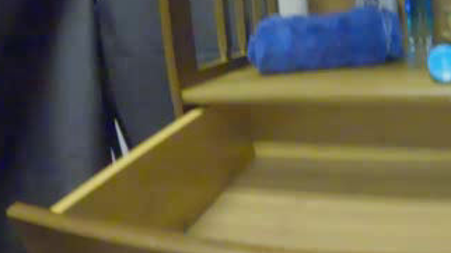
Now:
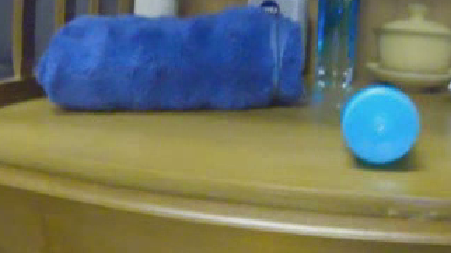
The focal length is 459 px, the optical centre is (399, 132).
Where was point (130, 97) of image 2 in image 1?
[307, 63]
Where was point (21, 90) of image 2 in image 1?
[233, 64]
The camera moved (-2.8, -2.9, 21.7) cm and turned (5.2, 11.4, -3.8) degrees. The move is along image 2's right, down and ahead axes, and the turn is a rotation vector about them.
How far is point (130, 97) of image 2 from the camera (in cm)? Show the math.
In image 1: (307, 63)
Lens distortion: too large to triangulate
Estimated depth ≈ 23.5 cm
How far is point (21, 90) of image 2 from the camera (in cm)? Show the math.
In image 1: (233, 64)
Lens distortion: too large to triangulate
Estimated depth ≈ 23.8 cm
